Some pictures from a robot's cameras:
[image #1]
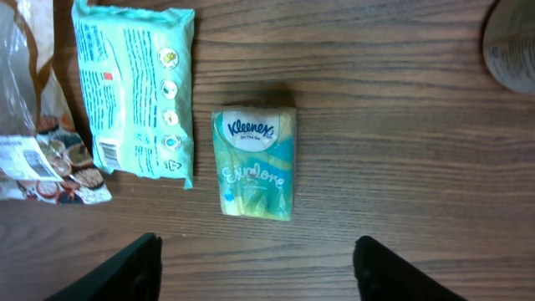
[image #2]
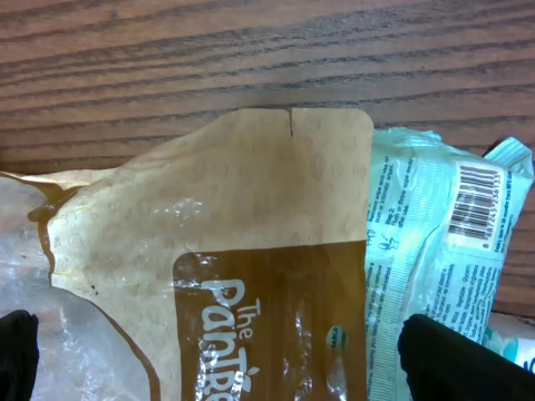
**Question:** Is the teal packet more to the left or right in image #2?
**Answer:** right

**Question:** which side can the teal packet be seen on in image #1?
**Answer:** left

